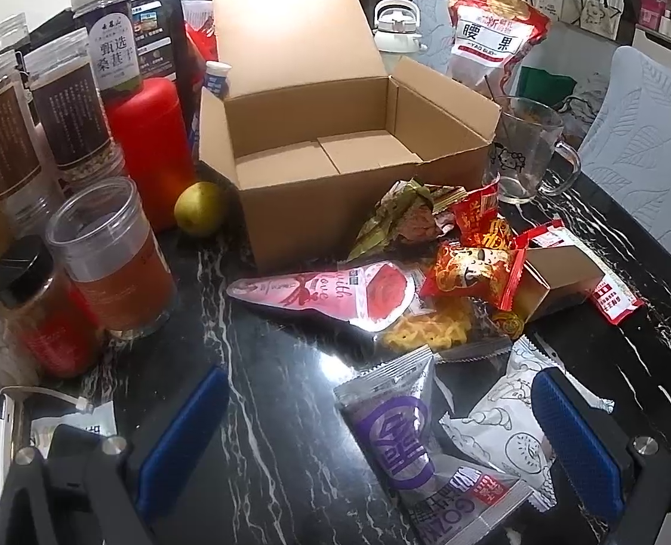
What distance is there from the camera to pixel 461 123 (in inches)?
13.69

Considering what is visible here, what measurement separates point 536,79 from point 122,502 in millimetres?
2515

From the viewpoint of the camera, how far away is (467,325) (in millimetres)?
253

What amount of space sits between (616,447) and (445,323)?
193mm

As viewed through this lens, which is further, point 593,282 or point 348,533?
point 593,282

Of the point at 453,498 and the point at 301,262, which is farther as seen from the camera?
the point at 301,262

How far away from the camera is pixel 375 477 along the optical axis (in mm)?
202

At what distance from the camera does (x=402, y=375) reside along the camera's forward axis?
0.213m

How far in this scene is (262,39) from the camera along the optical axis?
436 mm

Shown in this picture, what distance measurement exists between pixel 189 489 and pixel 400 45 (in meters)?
0.771

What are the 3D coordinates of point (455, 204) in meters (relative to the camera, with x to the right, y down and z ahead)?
(0.096, -0.055, 0.279)

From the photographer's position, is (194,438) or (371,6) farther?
(371,6)

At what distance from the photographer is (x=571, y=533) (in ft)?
0.498

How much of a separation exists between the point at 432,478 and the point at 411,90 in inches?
17.09

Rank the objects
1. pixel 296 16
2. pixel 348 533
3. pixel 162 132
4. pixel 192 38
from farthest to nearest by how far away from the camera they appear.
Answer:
pixel 296 16 → pixel 192 38 → pixel 162 132 → pixel 348 533

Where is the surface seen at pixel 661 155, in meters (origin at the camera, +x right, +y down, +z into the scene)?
(0.666, -0.241, 0.502)

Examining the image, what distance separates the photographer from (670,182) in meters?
0.492

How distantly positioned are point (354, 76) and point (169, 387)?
44.0 centimetres

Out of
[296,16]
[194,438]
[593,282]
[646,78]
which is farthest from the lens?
[646,78]

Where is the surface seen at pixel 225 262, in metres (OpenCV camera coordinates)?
(-0.106, -0.009, 0.341)

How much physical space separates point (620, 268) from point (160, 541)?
47.8 centimetres

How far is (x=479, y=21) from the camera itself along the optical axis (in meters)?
0.421

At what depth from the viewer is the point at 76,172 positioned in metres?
0.241
